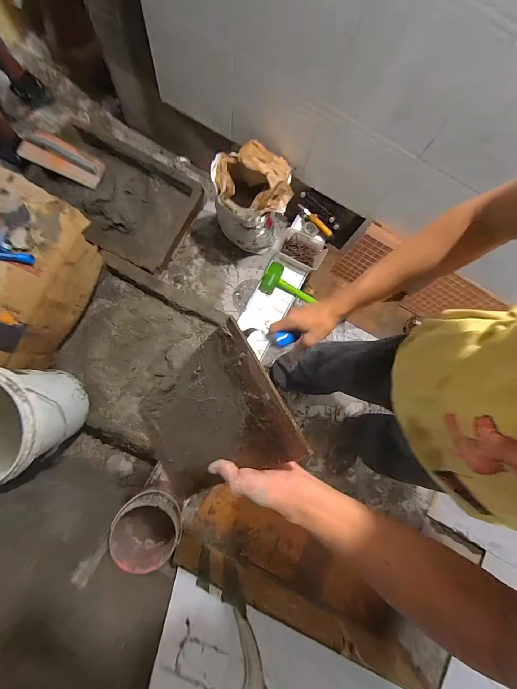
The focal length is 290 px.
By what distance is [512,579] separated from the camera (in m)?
0.881

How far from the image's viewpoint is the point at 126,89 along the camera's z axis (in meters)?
1.114

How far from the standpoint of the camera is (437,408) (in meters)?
0.457

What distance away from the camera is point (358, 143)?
0.866 meters

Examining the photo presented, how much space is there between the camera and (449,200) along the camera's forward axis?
962mm

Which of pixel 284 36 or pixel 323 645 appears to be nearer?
pixel 284 36

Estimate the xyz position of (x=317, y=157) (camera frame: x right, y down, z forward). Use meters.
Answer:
(0.198, -0.625, 0.955)

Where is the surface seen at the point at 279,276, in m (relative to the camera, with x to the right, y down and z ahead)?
(0.085, -0.270, 1.131)

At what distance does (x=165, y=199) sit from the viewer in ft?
3.948

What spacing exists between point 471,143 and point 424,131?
133mm

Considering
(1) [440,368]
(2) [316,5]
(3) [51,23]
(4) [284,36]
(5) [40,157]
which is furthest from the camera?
(3) [51,23]

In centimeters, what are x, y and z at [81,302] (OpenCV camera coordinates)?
(-61.5, -14.7, 99.6)

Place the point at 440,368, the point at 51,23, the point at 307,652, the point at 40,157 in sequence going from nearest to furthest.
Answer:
the point at 440,368 < the point at 307,652 < the point at 40,157 < the point at 51,23

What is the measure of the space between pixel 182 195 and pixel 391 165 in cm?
80.4

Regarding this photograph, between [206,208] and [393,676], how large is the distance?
1853 mm

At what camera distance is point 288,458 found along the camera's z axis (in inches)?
14.27

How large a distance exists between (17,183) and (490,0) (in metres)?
1.227

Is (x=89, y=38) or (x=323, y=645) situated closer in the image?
(x=323, y=645)

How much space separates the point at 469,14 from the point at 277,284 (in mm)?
764

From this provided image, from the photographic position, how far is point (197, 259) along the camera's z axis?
1.258 meters

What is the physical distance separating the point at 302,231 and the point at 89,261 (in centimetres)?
77.9

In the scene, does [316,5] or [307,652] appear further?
[307,652]

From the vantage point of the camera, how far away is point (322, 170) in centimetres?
99.3
